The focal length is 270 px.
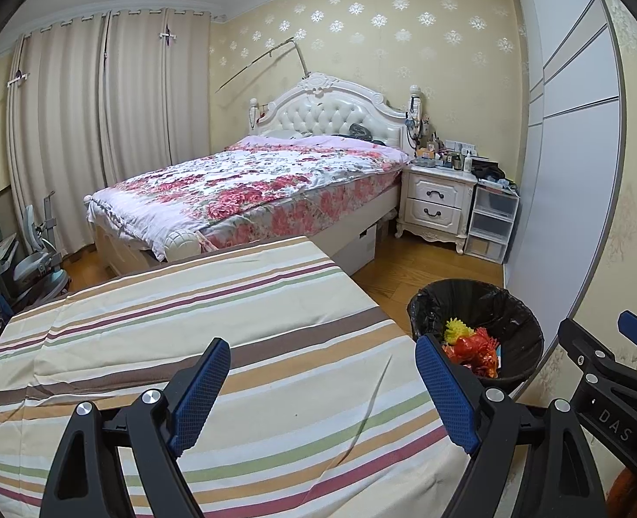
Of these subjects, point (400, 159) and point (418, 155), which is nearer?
point (400, 159)

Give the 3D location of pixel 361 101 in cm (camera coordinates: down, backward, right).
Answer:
(-138.6, -203.6, 37.3)

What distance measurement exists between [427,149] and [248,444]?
7.129ft

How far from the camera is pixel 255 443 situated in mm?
187

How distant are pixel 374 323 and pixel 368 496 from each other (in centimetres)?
20.6

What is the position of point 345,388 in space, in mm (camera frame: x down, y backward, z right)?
(126, -239, 26)

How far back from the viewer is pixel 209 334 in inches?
12.06

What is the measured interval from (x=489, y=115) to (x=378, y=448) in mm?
2266

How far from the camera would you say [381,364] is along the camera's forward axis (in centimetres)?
26.1

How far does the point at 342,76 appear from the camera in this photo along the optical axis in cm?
206.6

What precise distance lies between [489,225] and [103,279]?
2940mm

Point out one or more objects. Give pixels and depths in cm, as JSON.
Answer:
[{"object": "bed", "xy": [253, 182], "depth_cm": 95.5}, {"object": "white nightstand", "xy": [438, 204], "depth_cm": 170.4}]

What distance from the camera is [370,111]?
2032 mm

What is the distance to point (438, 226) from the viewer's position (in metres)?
1.767

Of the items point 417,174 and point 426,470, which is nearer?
point 426,470

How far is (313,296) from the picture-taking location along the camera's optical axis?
369 mm

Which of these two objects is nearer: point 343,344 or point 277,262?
point 343,344

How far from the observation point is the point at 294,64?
2.247m
